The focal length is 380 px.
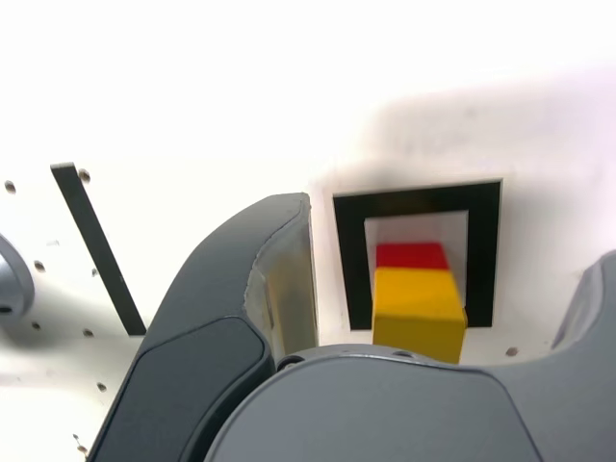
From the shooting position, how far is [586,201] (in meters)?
0.21

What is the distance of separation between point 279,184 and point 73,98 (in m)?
0.14

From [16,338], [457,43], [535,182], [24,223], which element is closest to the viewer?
[457,43]

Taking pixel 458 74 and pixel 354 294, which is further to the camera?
pixel 354 294

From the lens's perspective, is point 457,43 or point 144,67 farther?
point 144,67

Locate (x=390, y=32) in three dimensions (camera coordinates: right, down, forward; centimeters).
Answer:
(4.3, -10.1, 19.0)

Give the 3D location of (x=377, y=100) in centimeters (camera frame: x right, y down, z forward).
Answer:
(4.0, -7.2, 20.5)

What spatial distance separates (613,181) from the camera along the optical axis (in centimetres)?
20.2

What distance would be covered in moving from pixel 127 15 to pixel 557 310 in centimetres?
31.5

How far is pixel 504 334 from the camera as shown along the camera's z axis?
25.6 cm

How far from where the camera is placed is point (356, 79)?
0.20m

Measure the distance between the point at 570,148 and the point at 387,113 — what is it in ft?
0.33

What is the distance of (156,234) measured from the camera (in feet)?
0.88

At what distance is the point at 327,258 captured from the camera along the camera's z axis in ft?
0.83

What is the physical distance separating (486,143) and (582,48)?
2.30 inches

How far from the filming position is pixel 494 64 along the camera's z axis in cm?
18.8

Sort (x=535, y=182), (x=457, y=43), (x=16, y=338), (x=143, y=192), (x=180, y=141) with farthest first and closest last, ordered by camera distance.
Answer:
1. (x=16, y=338)
2. (x=143, y=192)
3. (x=180, y=141)
4. (x=535, y=182)
5. (x=457, y=43)

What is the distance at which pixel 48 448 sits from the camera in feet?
1.38

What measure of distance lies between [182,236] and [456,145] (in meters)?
0.19

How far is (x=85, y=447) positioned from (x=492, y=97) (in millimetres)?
503

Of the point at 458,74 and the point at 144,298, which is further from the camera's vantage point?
the point at 144,298

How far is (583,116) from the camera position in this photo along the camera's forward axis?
19.1 centimetres

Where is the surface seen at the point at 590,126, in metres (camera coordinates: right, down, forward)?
(0.148, -0.055, 0.193)
